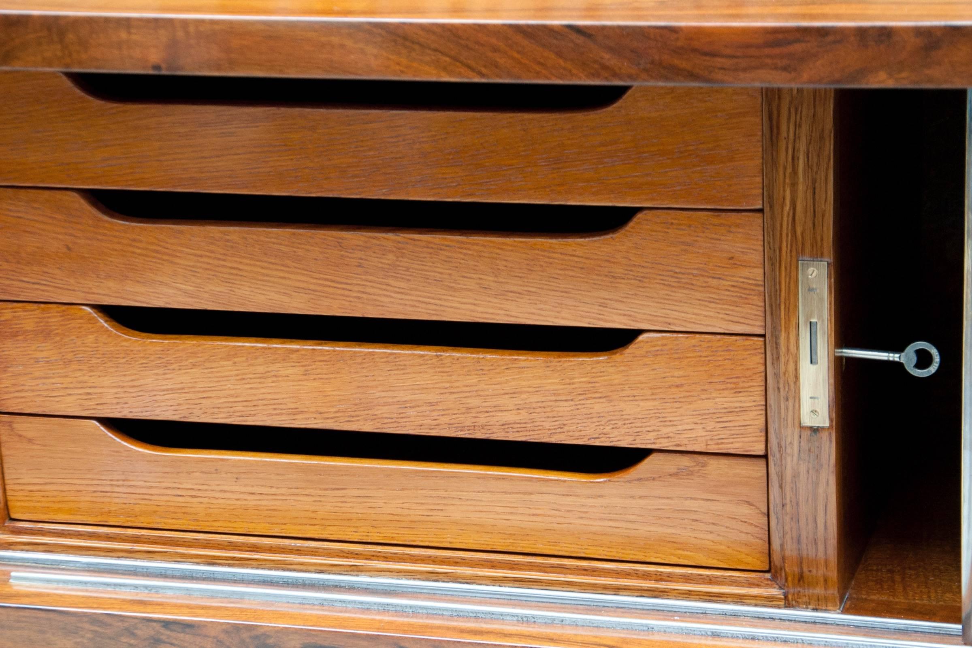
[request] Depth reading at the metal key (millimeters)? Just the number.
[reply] 810
